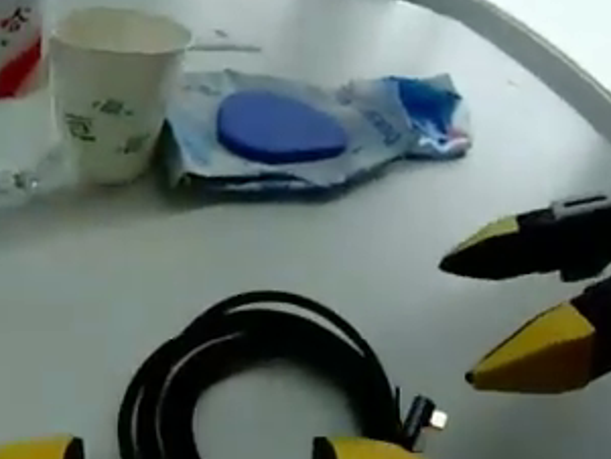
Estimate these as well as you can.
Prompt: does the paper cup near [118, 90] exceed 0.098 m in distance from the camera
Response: yes

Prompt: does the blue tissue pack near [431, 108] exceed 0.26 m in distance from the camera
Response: yes

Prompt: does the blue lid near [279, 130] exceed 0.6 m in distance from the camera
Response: no

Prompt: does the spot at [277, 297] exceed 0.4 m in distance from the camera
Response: no

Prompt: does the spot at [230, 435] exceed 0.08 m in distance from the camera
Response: yes

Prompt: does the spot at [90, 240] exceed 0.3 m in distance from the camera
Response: no

